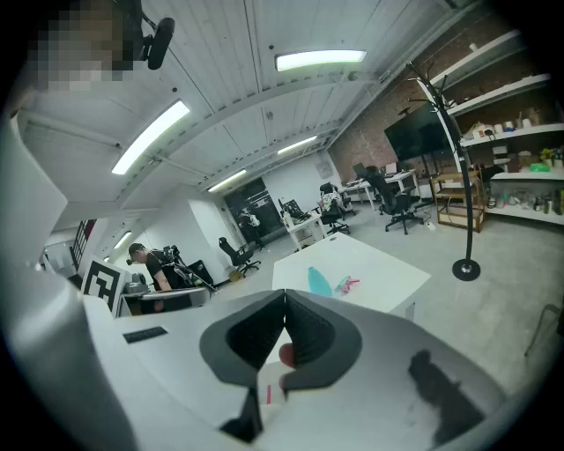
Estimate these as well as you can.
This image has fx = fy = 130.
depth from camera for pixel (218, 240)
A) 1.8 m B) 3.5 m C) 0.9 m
B

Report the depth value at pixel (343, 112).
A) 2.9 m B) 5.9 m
A

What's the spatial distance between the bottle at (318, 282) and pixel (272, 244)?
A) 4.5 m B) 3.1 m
A

